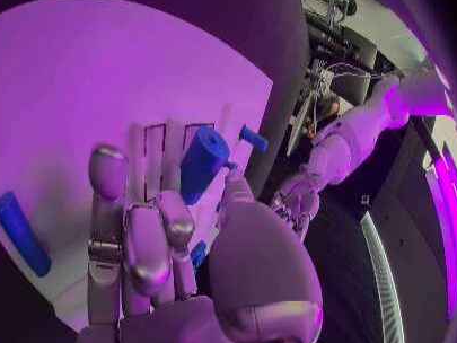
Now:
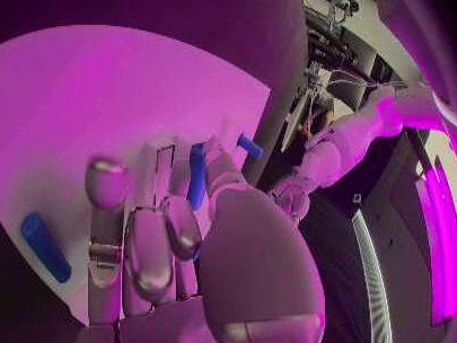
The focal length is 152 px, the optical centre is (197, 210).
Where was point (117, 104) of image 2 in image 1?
[101, 76]
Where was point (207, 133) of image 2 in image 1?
[204, 117]
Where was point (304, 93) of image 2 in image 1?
[307, 95]
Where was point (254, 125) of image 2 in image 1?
[257, 118]
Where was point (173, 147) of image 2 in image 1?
[164, 126]
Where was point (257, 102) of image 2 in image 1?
[260, 93]
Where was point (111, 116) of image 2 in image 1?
[94, 89]
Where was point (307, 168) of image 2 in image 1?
[316, 164]
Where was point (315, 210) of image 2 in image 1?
[324, 213]
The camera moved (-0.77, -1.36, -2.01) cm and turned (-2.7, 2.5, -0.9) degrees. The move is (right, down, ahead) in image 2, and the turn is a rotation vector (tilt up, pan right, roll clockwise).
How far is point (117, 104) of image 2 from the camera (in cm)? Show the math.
In image 1: (101, 76)
Lens distortion: too large to triangulate
Depth by eye ≈ 8.1 cm
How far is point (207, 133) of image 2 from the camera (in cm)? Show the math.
In image 1: (204, 117)
Lens distortion: too large to triangulate
Depth by eye ≈ 17.3 cm
